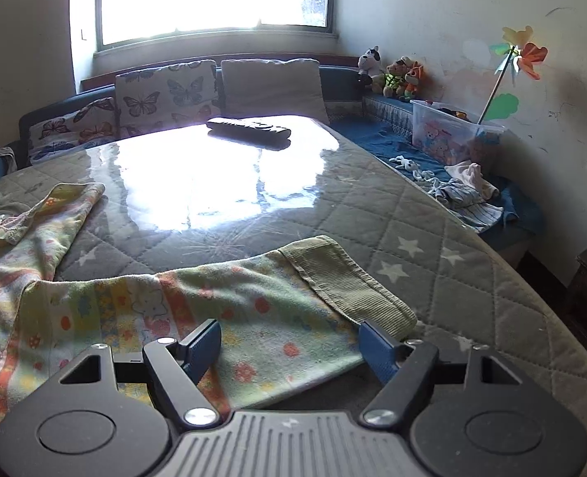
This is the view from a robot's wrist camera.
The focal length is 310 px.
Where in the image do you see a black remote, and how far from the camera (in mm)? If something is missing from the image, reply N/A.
[249, 127], 471 mm
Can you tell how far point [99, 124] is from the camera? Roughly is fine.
Maybe 1401 mm.
